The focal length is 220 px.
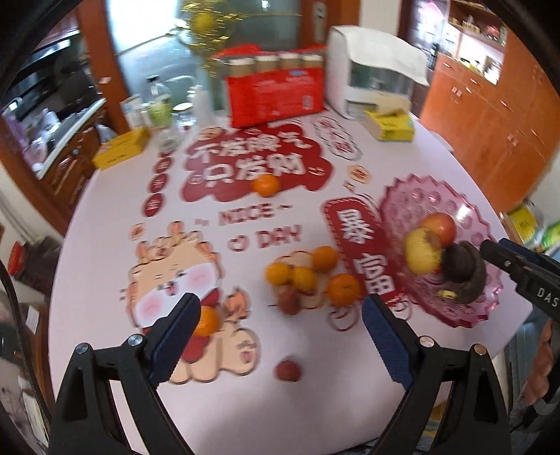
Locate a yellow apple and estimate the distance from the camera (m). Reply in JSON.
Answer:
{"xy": [421, 250], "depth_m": 0.256}

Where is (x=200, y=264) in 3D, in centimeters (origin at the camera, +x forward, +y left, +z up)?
(32.3, 12.3, -4.2)

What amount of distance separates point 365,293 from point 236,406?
0.242 metres

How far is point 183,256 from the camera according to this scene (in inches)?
13.03

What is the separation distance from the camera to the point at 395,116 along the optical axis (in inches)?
18.69

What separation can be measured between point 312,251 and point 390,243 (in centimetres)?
12.1

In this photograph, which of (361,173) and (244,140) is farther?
(244,140)

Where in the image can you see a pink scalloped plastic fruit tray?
(465, 223)

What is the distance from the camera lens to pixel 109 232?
0.362 m

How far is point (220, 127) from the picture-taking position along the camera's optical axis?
545mm

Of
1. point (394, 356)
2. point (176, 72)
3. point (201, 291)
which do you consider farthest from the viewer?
point (176, 72)

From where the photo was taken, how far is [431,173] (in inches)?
17.27

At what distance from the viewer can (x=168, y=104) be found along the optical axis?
48.9cm

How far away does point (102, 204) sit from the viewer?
0.408 m

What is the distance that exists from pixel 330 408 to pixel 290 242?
0.256 metres

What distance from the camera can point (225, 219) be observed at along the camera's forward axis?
0.367 m

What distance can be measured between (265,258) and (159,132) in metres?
0.474

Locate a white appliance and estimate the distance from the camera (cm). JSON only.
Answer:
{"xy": [371, 80], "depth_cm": 44.8}

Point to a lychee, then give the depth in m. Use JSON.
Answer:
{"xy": [288, 301], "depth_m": 0.265}

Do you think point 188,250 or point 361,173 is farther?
point 361,173

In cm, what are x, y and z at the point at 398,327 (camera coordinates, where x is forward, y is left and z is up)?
(7.6, -5.1, -3.8)

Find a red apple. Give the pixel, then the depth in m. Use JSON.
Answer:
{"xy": [440, 225], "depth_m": 0.279}
